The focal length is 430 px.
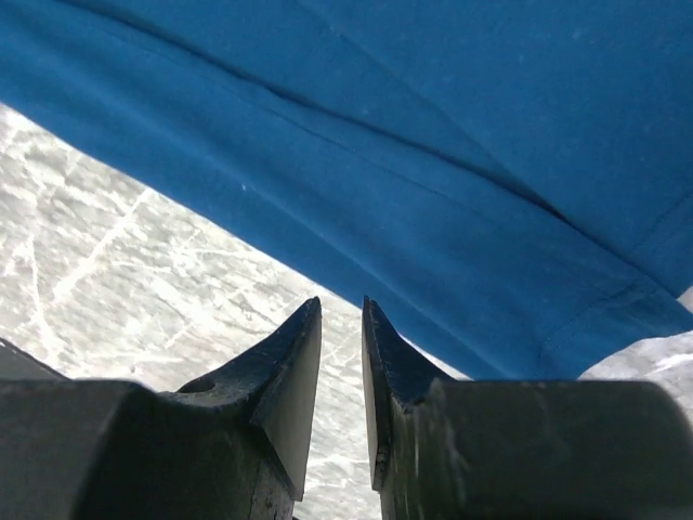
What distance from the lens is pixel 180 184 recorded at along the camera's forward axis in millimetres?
223

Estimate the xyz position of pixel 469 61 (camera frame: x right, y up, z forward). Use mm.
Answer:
(42, 72, 155)

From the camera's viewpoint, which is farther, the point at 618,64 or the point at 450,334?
the point at 450,334

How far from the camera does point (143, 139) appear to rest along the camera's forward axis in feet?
0.70

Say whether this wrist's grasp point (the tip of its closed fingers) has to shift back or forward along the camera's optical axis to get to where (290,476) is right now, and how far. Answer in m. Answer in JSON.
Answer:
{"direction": "back", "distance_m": 0.048}

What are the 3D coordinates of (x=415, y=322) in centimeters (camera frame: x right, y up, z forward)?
(3.2, -3.4, 22.5)

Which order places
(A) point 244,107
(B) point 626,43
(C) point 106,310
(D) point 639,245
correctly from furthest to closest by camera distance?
(C) point 106,310 → (A) point 244,107 → (D) point 639,245 → (B) point 626,43

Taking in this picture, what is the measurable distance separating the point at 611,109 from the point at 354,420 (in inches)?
9.01

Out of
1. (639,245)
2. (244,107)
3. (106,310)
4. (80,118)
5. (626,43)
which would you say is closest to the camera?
(626,43)

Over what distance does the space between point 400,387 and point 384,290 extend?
0.14m

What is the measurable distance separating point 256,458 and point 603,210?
158mm

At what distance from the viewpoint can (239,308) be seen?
0.855 ft

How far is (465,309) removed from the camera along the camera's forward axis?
20.9cm

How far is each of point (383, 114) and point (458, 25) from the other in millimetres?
43

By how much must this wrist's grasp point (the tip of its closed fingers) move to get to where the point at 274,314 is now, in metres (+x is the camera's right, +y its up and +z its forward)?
(-0.043, -0.016, 0.105)

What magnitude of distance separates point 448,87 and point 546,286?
9.7cm

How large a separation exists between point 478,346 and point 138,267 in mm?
212

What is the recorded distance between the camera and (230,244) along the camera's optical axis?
237mm

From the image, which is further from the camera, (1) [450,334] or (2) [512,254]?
(1) [450,334]

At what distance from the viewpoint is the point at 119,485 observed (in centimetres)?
3.7

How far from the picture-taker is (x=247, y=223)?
224 mm

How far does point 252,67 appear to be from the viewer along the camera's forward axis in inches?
7.13

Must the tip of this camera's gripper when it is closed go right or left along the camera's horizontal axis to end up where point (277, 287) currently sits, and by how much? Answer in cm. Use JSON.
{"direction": "left", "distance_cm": 3.9}

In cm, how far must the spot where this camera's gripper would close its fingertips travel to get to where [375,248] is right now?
6.4

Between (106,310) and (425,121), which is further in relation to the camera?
(106,310)

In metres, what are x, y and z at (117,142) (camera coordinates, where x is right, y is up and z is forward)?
(-0.124, 0.060, 0.221)

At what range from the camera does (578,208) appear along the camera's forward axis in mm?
169
